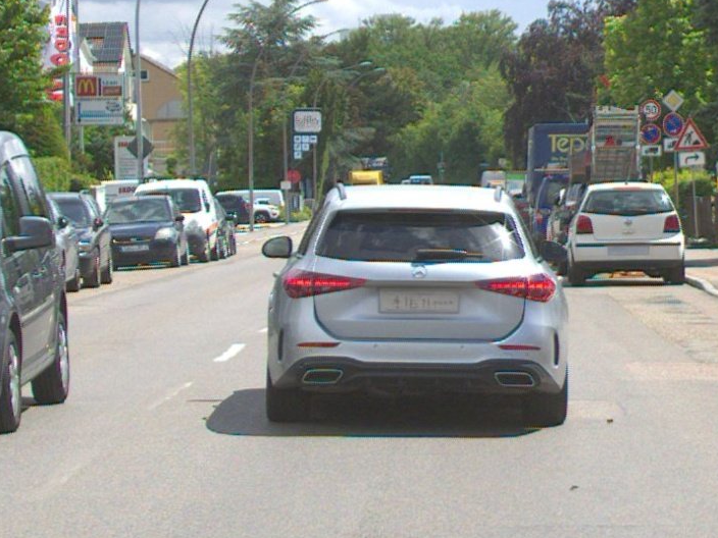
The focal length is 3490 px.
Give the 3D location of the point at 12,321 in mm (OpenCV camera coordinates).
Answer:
(-2027, 306, 20567)

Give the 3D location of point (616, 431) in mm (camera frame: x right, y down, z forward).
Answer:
(1529, 956, 20689)

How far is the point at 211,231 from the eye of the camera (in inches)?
2712

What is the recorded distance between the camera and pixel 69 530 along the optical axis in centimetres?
1488

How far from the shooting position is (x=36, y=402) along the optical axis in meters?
20.9

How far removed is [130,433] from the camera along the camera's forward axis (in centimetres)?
1993

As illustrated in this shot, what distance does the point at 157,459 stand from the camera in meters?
18.4

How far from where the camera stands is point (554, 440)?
20.3m

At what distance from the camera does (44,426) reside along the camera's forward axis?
69.0 ft

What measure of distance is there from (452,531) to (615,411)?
755 centimetres

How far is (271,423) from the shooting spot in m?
21.1

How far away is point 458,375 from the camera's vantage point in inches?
777

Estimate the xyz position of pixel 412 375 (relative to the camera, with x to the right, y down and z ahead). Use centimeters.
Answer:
(30, 60, 1973)
